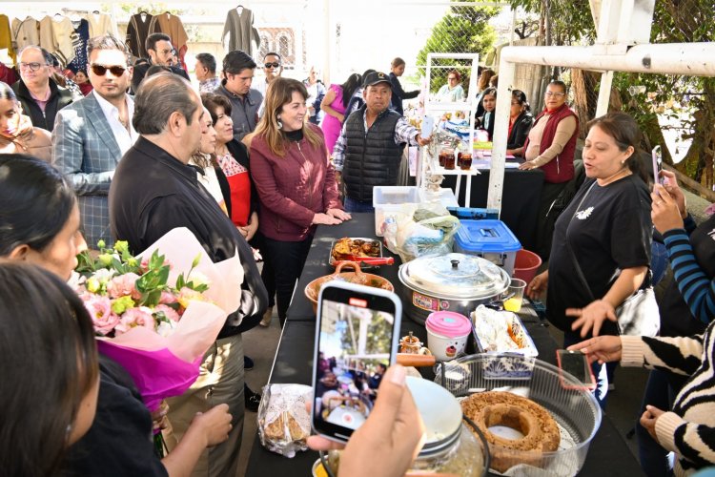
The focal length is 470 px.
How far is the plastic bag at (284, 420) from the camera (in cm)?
131.4
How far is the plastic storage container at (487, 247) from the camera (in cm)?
231.6
